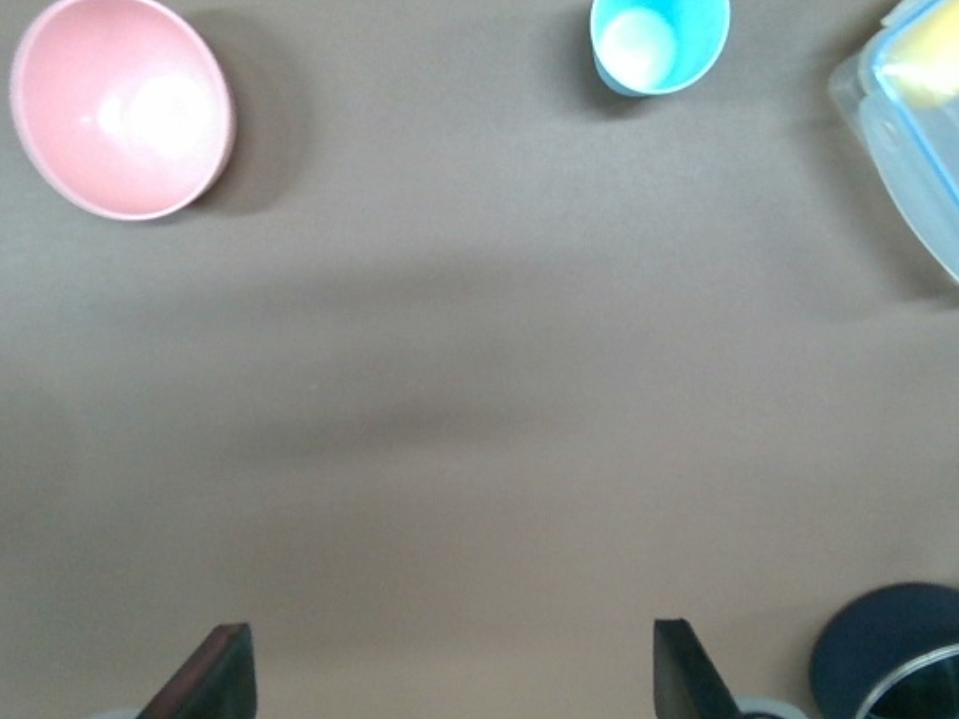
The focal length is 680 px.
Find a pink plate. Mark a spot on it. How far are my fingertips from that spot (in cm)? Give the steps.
Where the fingertips would meet: pixel (457, 630), depth: about 16.4 cm
Pink plate: pixel (121, 104), depth: about 46.3 cm
Forward = object depth - fingertip depth = 46.3 - 16.4 = 29.9 cm
Right of the fingertips: about -25.2 cm
Down from the fingertips: about -25.2 cm
Total distance = sqrt(forward^2 + right^2 + down^2) = sqrt(29.9^2 + (-25.2)^2 + (-25.2)^2) = 46.5 cm
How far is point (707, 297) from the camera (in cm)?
49.3
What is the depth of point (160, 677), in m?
0.60
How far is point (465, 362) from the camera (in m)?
0.51
